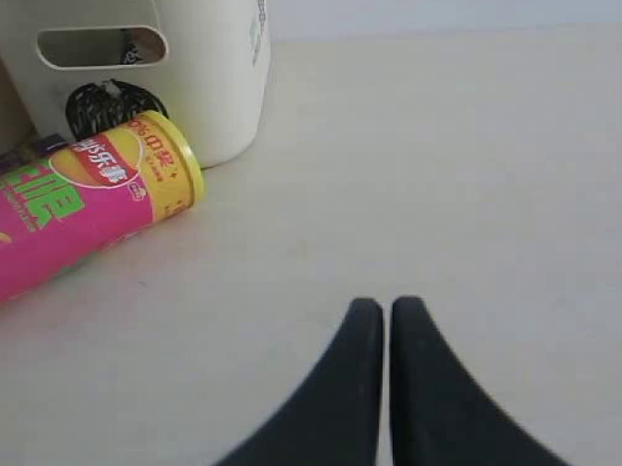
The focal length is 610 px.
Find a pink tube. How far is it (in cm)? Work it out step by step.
Location: (85, 203)
Edges: (57, 151), (105, 245)
Span in the image = √((105 − 57)² + (245 − 151)²) = 106 px
Actual span ≈ 6.2 cm
Distance = focal length × actual span ÷ span in the image = 610 × 6.2 ÷ 106 = 35.7 cm
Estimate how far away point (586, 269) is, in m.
0.374
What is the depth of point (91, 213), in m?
0.357
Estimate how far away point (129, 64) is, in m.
0.437
